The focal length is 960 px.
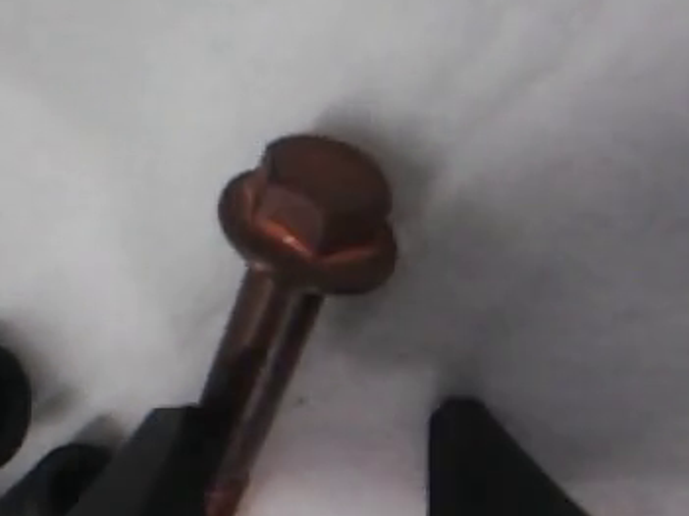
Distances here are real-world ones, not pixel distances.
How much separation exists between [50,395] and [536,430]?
6.9 cm

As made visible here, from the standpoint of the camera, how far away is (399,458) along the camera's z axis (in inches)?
5.01

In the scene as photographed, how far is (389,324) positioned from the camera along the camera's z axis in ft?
0.394

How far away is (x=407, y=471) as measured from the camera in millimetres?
128

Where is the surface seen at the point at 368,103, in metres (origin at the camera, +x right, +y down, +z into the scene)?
(0.003, -0.018, 0.110)

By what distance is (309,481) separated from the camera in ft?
0.437

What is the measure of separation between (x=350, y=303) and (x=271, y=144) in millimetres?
25

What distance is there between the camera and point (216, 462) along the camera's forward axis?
0.125 meters

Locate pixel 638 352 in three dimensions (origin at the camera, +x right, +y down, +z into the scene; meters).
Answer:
(0.033, 0.010, 0.112)

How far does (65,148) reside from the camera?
0.408 ft

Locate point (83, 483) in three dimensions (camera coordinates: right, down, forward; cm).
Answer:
(-3.6, 3.1, 13.5)

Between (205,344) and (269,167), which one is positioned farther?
(205,344)

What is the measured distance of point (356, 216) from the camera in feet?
0.336

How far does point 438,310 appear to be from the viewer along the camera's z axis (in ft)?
0.384

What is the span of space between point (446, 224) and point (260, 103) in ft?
0.086

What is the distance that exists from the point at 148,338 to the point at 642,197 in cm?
6.7

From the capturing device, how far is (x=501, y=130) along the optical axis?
106 mm

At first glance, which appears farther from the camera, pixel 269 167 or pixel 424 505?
pixel 424 505

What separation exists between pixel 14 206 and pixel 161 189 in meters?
0.023
